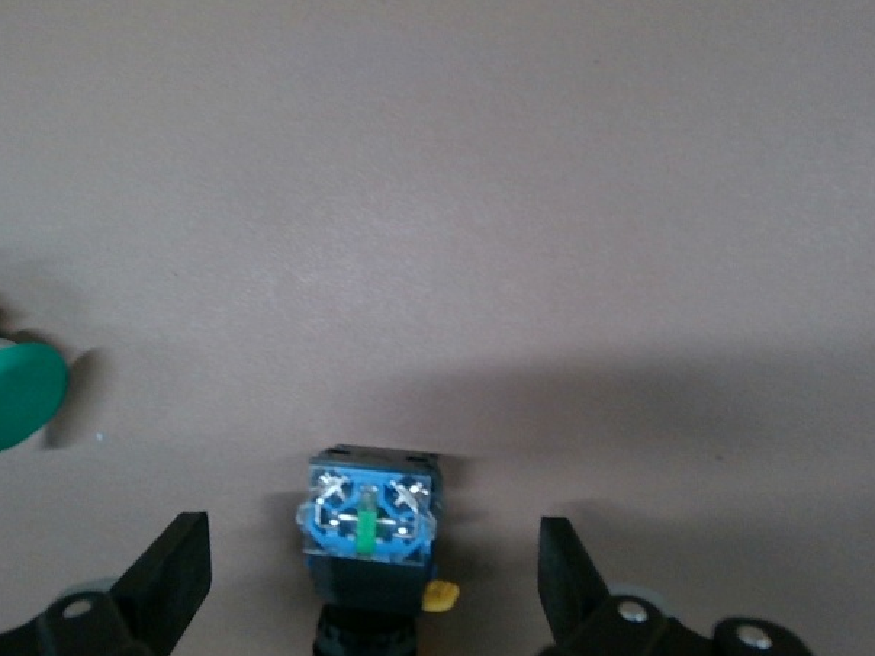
<question>Is the gap between the fingertips and the green disc at (0, 395) smaller than 27 centimetres? True or false?</question>
<answer>True</answer>
<question>Which way is the blue-bodied button at (370, 518) from the fingertips, left or right, and how far?</question>
<answer>Left by 0.1 centimetres</answer>
<question>Should the gripper go up or down in the onboard camera view so it's aimed squarely at the blue-bodied button at (370, 518)?</question>
<answer>Up</answer>
<question>I'd like the distance from the camera to the blue-bodied button at (370, 518).</question>
<answer>14.2 centimetres</answer>
